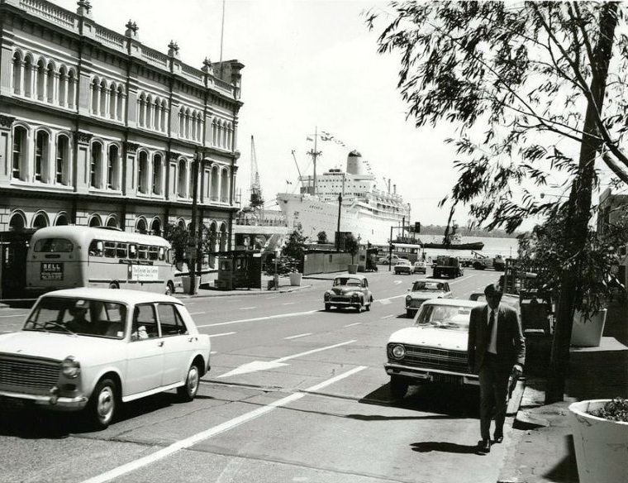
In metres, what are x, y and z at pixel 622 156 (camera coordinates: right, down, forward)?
(2.98, -0.82, 6.76)

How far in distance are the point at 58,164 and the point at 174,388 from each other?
33.7m

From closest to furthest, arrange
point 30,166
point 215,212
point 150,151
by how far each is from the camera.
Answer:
1. point 30,166
2. point 150,151
3. point 215,212

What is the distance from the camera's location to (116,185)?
148 feet

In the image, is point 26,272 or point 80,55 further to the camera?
point 80,55

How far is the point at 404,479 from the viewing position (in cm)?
686

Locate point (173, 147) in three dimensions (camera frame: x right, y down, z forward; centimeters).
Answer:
(-1037, -690, 5150)

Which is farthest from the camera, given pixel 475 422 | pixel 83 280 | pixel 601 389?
pixel 83 280

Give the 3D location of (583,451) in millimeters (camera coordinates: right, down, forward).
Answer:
(2233, 1740, 5793)

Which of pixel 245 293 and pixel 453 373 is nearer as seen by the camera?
pixel 453 373

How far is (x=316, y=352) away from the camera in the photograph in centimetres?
1622

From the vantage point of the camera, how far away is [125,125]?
4556 centimetres

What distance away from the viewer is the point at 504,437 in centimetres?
903

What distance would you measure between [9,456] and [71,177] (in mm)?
36103

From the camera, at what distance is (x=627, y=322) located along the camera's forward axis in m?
26.2

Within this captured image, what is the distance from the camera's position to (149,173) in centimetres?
4850

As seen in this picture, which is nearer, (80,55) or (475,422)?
(475,422)

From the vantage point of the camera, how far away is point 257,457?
7199mm

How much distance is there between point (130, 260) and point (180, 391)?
2211cm

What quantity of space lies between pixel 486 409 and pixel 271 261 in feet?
143

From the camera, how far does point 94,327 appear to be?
28.2 ft

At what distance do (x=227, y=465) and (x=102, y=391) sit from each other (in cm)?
192

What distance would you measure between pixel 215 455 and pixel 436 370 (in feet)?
14.0
